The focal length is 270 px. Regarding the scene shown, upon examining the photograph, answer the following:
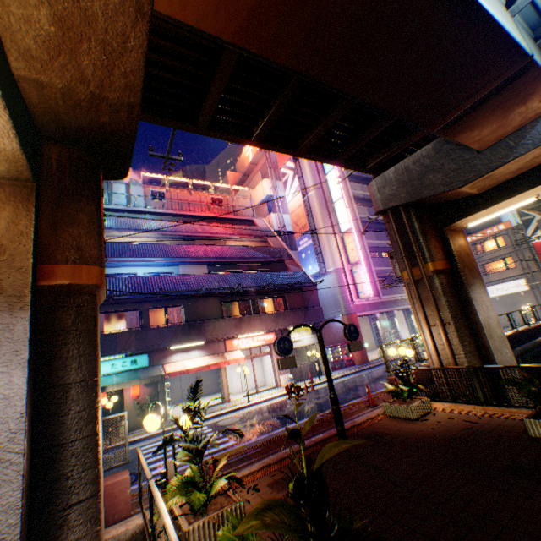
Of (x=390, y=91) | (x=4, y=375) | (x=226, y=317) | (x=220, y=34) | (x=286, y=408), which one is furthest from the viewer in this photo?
(x=226, y=317)

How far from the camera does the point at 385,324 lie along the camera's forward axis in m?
38.2

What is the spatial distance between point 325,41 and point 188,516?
8516mm

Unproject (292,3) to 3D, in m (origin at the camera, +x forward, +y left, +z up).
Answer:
(3.91, -0.32, 3.85)

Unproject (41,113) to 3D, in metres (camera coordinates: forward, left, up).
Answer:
(4.16, 3.51, 2.41)

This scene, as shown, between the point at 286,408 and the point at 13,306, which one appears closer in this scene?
the point at 13,306

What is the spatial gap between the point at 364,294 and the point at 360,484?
837 inches

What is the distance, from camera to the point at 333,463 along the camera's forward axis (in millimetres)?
6590

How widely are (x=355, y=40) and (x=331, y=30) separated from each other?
49cm

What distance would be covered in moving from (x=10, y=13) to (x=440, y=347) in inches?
515

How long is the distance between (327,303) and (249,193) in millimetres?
15615

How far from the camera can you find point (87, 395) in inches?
165

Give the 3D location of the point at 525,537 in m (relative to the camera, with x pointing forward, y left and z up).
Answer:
(3.59, -3.38, -3.54)

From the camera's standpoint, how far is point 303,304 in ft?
77.1

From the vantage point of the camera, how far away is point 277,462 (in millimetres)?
7199

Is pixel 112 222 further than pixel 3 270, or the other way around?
pixel 112 222

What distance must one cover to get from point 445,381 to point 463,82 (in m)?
9.07

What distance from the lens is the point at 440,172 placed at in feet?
31.2

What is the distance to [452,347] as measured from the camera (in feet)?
32.6

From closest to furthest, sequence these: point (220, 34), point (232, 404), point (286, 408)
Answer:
point (220, 34)
point (286, 408)
point (232, 404)

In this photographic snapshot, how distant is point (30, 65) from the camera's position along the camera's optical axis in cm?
330

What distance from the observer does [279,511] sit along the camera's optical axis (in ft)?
8.39
